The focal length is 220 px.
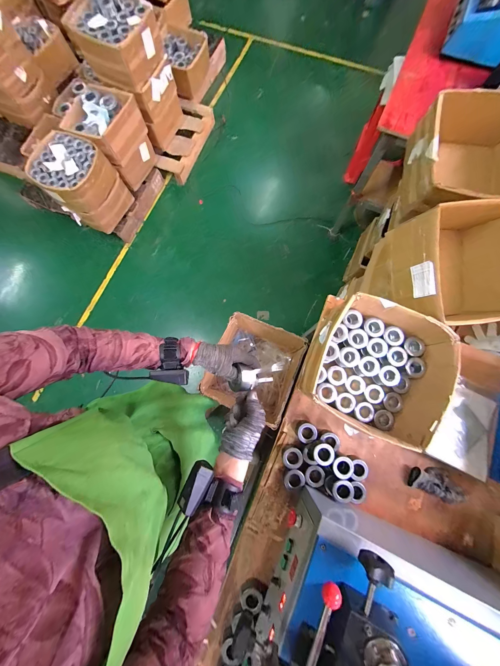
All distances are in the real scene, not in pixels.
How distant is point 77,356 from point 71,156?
1427 millimetres

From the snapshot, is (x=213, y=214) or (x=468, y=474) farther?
(x=213, y=214)

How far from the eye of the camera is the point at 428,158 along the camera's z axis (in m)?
0.666

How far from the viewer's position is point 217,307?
1582mm

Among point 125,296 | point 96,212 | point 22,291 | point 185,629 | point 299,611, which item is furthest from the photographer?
point 22,291

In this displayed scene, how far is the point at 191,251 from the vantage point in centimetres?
154.9

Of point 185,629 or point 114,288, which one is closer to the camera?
point 185,629

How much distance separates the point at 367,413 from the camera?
0.721m

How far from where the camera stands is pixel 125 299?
1.452m

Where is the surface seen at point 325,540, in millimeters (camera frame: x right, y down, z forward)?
(175, 481, 515)

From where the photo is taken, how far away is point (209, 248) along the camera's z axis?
1541mm

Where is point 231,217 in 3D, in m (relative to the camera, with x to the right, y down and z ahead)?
(-0.132, -0.820, 1.577)

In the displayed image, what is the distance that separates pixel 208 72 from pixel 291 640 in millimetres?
2913

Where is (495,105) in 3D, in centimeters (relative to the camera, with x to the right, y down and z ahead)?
(75.7, -70.3, 68.6)

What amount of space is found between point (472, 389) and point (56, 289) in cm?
246.0

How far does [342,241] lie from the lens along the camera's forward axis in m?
1.476

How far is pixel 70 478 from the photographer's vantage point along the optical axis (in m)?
0.205

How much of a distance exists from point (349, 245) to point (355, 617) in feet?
5.188

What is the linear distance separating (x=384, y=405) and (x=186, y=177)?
1.882m

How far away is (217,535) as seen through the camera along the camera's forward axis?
32.7 centimetres

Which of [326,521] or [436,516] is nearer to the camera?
[326,521]

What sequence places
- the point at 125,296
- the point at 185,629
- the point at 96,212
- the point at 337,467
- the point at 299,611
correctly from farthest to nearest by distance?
the point at 125,296 → the point at 96,212 → the point at 337,467 → the point at 299,611 → the point at 185,629

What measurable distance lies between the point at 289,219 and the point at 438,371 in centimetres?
129.9
